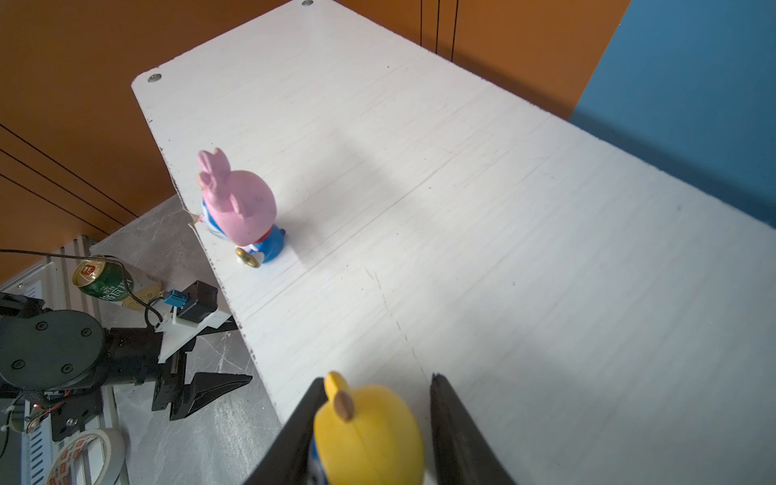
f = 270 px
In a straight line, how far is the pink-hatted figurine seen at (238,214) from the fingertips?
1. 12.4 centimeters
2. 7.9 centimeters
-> 2
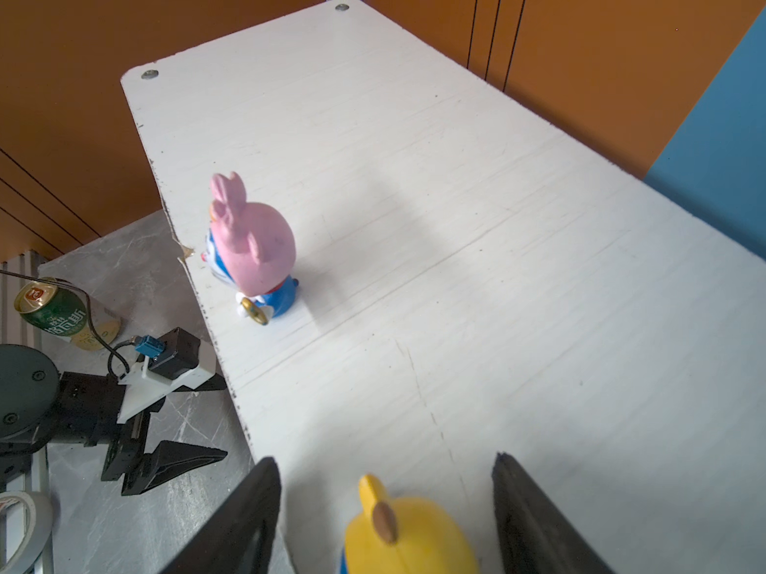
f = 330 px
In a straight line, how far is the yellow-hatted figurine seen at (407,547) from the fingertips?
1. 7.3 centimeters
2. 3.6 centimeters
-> 2
